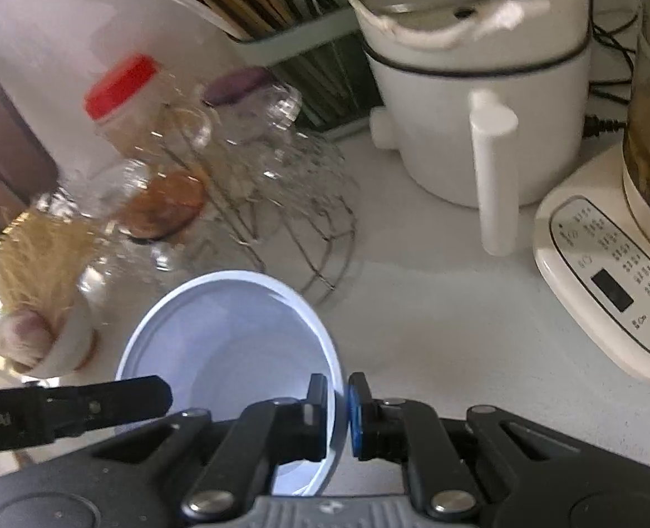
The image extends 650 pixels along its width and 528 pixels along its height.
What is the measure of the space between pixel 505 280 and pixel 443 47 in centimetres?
16.5

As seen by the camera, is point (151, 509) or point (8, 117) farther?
point (8, 117)

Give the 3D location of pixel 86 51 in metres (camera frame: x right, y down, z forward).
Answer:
(-0.278, -0.251, 0.376)

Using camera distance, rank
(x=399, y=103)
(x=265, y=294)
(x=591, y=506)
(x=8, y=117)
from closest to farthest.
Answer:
(x=591, y=506) < (x=265, y=294) < (x=399, y=103) < (x=8, y=117)

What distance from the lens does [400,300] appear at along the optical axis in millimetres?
297

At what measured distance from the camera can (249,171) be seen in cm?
27.0

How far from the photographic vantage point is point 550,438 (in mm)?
72

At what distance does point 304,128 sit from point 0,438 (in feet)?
1.247

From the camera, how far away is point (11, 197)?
406mm

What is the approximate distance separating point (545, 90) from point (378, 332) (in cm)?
19.9

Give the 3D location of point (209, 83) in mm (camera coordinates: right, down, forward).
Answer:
(-101, -159, 328)

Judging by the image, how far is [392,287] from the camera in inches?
12.02

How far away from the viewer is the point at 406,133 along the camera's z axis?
0.986 ft

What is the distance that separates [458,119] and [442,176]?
6.8cm

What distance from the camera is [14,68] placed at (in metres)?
0.355

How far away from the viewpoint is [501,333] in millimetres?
256

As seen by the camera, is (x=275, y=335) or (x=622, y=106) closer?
(x=275, y=335)

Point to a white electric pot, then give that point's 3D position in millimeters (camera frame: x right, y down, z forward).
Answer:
(471, 79), at (84, -108, 213)
